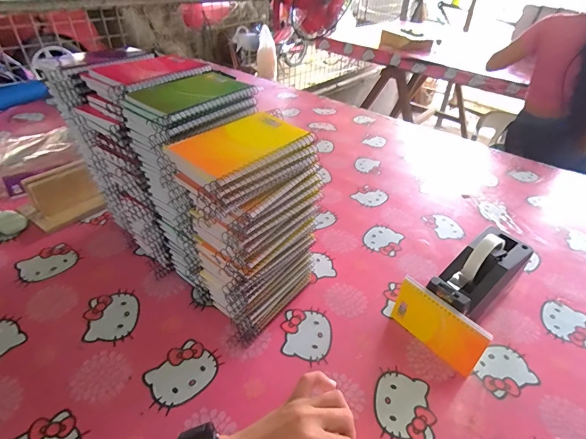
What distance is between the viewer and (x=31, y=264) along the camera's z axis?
60.3 cm

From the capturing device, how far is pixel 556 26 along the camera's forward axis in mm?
1286

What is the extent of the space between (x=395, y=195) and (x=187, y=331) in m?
0.52

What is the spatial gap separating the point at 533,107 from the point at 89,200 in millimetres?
1653

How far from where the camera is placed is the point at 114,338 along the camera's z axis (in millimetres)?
503

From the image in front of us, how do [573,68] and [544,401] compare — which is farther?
[573,68]

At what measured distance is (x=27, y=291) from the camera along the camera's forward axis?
56.8 cm

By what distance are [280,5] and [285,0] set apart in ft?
0.13

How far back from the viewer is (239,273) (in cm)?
39.6

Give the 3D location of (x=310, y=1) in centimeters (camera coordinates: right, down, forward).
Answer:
(9.1, -106.6, 173.5)

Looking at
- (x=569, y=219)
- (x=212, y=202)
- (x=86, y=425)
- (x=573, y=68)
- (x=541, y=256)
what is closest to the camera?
(x=212, y=202)

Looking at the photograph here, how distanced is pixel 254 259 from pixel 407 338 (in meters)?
0.27

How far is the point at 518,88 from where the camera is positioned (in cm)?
164.8

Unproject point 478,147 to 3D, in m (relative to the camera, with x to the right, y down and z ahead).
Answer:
(0.561, -0.218, 1.025)

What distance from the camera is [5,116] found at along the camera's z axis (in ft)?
3.46

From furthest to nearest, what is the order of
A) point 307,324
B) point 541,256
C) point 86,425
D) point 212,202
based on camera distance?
point 541,256
point 307,324
point 86,425
point 212,202

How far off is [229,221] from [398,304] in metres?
0.30

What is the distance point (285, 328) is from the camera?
515 mm

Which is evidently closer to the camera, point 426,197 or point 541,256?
point 541,256

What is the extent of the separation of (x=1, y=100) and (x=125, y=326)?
36.42 inches

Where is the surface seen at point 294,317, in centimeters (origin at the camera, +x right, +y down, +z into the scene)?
(0.4, 14.5, 52.8)

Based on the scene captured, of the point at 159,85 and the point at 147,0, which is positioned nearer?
the point at 159,85

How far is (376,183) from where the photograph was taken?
83.5cm
